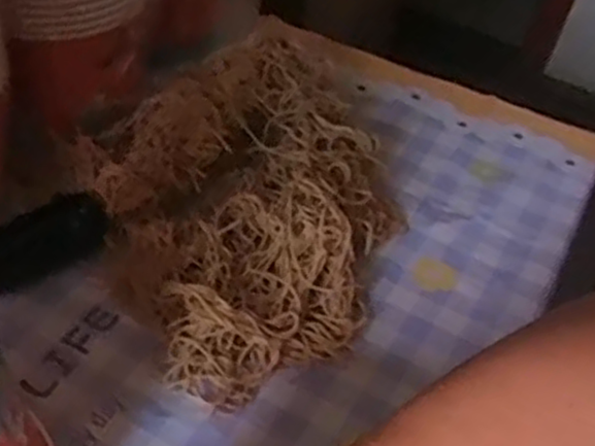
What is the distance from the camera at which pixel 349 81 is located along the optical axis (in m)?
0.83

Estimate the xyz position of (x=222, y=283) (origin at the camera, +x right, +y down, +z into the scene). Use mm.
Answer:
(-54, 44, 547)

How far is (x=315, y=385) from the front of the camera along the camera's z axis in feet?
1.78

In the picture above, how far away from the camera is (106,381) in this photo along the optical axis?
0.53m

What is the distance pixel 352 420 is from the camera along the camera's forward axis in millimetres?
530

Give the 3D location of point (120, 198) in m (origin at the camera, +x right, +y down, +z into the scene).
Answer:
(-0.144, -0.020, 0.612)

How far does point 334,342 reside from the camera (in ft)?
1.83

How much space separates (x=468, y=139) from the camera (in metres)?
0.80

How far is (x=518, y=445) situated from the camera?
0.945ft

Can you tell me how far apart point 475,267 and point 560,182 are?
0.17 meters

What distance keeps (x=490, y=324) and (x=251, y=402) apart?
212 millimetres

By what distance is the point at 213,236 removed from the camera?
0.55m

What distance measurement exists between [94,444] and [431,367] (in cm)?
24.9

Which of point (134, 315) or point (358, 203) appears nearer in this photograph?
point (134, 315)

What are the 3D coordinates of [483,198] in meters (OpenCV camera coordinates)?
(0.175, -0.023, 0.739)

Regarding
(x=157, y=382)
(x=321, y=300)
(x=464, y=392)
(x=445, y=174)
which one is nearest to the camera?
(x=464, y=392)

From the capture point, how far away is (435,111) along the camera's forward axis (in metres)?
0.83

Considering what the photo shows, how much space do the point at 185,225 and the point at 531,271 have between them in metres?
0.30

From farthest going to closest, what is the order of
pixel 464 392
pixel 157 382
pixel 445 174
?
pixel 445 174, pixel 157 382, pixel 464 392

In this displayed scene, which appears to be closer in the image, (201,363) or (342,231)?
(201,363)

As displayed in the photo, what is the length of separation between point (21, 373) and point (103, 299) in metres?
0.09

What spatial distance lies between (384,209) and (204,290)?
0.694 feet
